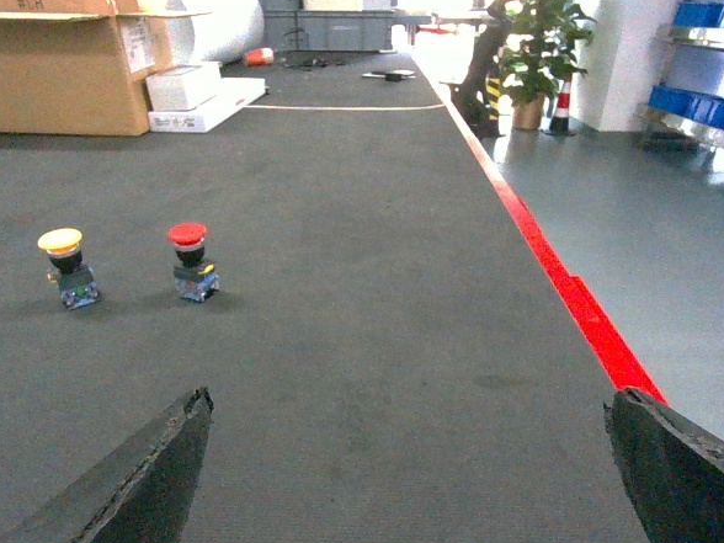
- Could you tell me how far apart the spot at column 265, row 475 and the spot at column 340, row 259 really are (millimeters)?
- 335 mm
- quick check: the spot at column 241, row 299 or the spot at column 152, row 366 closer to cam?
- the spot at column 152, row 366
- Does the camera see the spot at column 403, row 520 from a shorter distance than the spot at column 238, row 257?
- yes
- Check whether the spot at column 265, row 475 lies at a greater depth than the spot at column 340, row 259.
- no
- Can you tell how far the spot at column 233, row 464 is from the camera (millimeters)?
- 343 mm
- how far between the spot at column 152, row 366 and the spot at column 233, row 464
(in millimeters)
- 142 mm
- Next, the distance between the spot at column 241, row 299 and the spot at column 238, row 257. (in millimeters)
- 106 mm
